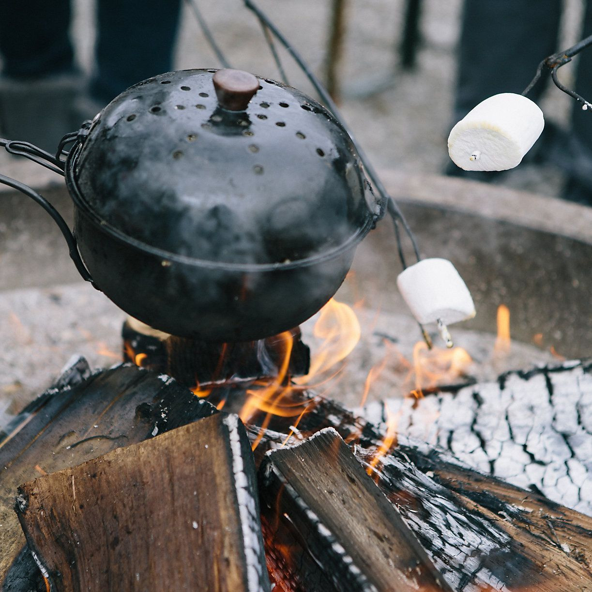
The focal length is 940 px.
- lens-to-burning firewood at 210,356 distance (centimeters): 68.5
